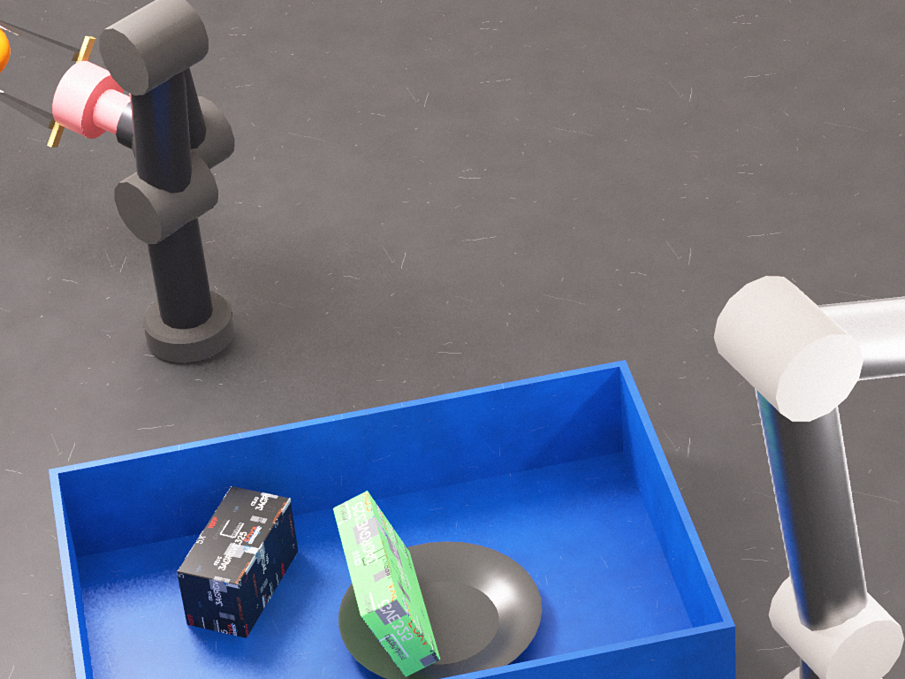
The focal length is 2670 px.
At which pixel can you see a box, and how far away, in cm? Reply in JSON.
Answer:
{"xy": [385, 584], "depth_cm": 251.5}

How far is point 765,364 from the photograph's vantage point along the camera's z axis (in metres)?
2.14

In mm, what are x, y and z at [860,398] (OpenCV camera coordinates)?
(438, 63, 2864)

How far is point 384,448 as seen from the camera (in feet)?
9.02

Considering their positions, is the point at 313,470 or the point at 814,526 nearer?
the point at 814,526

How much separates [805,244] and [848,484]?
832mm

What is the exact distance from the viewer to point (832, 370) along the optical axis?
215.3 centimetres

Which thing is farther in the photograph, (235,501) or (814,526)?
(235,501)

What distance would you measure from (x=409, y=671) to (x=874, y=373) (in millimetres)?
601

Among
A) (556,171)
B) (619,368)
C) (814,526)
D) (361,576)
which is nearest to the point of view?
(814,526)

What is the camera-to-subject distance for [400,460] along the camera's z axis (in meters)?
2.77

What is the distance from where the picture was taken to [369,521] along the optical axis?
259.1cm

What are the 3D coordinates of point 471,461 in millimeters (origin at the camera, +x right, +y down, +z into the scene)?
(20, 127, 2786)

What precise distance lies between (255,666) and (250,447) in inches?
9.14

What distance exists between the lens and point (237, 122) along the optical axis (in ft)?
11.04

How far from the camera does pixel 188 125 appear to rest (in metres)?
2.84

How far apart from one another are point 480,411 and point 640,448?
0.17 m

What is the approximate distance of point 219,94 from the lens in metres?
3.42
